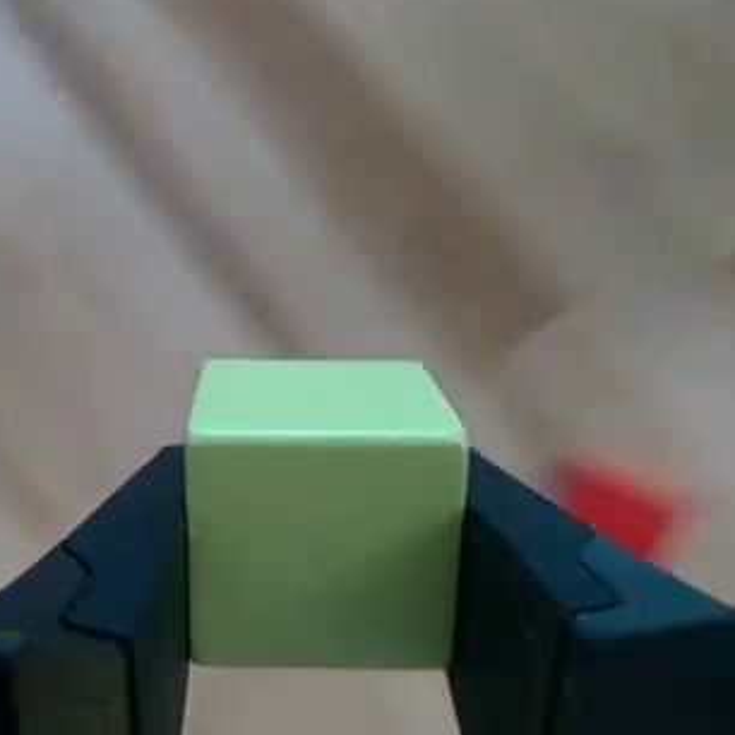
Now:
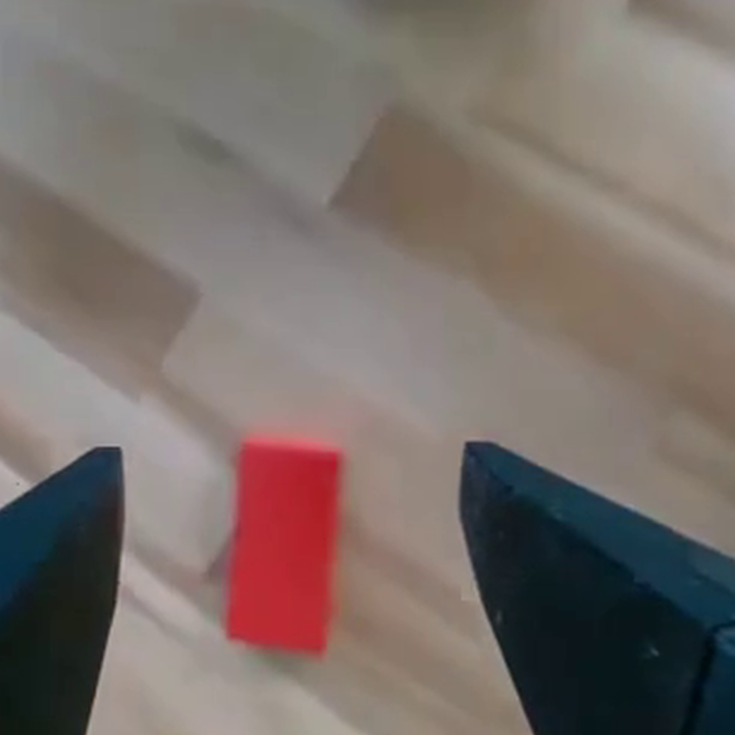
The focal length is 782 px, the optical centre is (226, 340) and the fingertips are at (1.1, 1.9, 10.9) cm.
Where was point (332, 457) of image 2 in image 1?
[657, 511]
